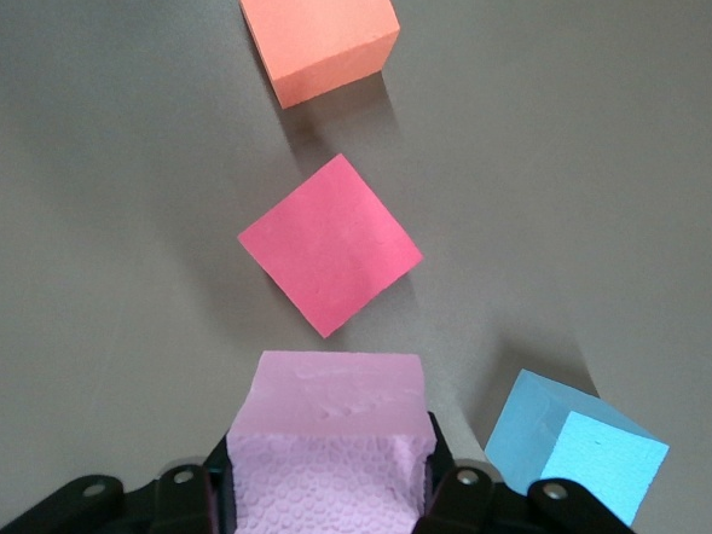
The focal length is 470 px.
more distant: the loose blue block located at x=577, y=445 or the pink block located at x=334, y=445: loose blue block
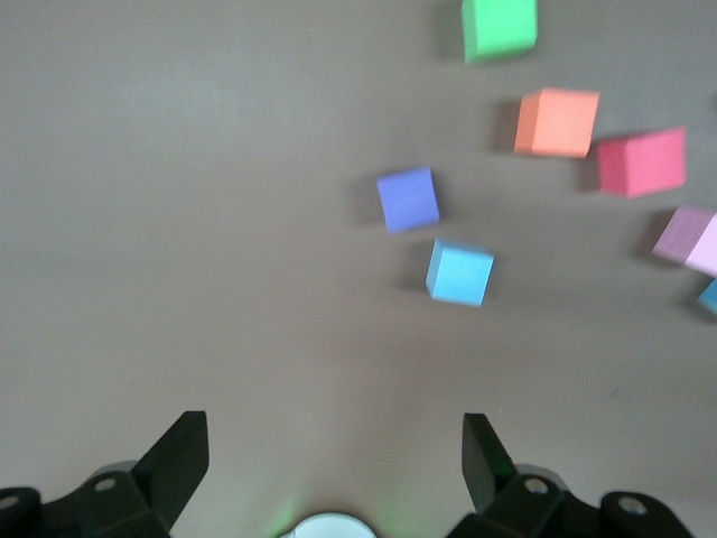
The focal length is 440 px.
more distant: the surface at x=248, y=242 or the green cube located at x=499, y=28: surface at x=248, y=242
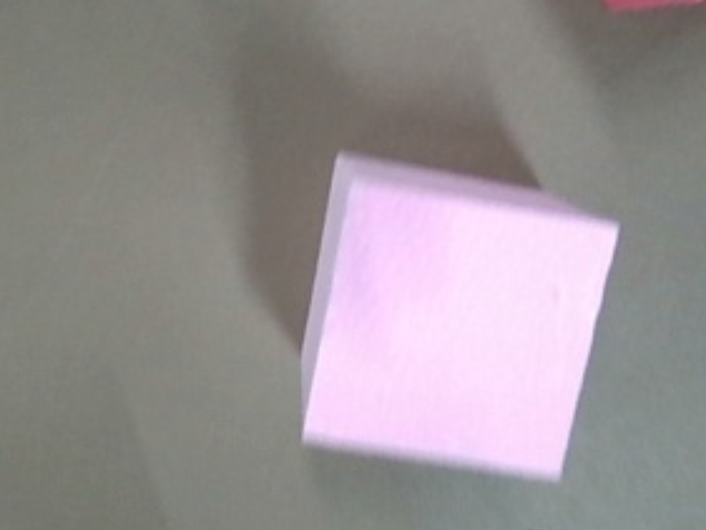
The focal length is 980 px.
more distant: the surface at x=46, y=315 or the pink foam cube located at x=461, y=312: surface at x=46, y=315
